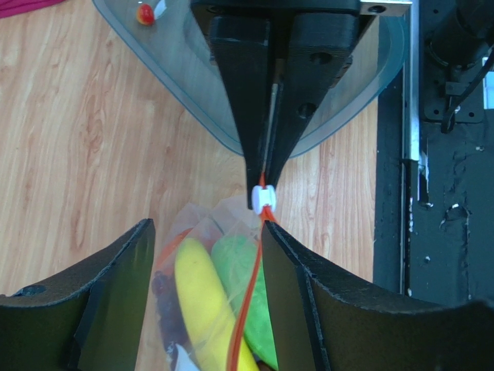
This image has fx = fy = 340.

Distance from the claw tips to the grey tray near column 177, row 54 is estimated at 374 mm.
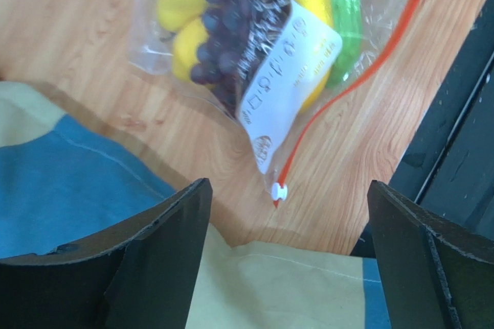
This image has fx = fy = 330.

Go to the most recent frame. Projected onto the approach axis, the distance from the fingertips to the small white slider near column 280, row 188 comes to 79 mm.
